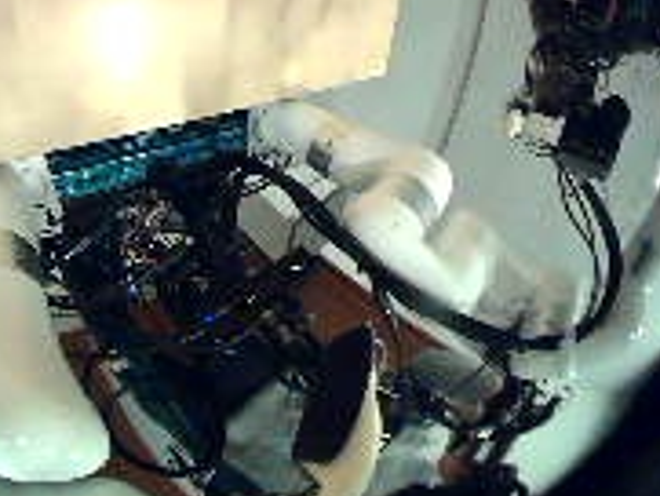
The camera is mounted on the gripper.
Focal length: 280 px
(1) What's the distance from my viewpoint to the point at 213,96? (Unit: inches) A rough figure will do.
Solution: Its depth is about 11 in.
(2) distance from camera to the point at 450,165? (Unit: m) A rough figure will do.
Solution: Somewhere near 1.14 m.
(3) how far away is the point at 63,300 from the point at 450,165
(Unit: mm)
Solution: Somewhere around 1349 mm.
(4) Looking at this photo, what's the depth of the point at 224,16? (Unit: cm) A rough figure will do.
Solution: About 22 cm from the camera.
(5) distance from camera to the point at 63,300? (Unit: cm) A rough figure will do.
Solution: Estimated at 52 cm.
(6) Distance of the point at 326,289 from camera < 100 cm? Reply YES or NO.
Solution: NO.
